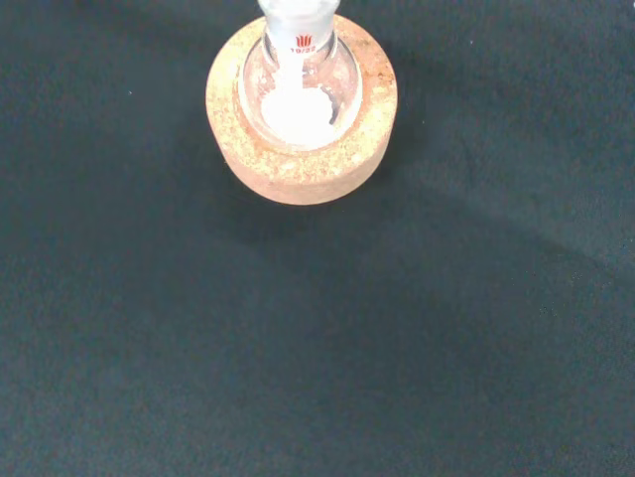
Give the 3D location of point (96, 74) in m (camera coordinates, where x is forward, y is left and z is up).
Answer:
(0.280, 0.102, 0.076)

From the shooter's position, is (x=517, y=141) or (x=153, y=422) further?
(x=517, y=141)

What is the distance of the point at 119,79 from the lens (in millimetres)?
279

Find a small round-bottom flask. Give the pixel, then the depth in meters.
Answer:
[299,83], 0.225 meters

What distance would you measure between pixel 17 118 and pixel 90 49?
4.6cm

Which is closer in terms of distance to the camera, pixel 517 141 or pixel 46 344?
pixel 46 344

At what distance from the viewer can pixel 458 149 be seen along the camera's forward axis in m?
0.27

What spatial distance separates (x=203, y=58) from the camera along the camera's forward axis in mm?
282

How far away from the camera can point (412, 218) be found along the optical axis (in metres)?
0.27

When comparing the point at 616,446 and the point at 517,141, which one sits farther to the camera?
the point at 517,141

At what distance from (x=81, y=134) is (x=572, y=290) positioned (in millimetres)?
224

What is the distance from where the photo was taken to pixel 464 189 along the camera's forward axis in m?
0.27

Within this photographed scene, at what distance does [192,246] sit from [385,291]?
3.33 inches

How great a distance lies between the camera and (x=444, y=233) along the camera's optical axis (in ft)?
0.86

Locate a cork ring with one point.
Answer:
[300,164]

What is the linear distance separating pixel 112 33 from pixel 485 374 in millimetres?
226

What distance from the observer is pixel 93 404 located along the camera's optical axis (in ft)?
0.80

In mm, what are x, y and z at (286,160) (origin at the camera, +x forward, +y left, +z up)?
(239, 13, 31)

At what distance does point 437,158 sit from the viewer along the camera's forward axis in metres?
0.27
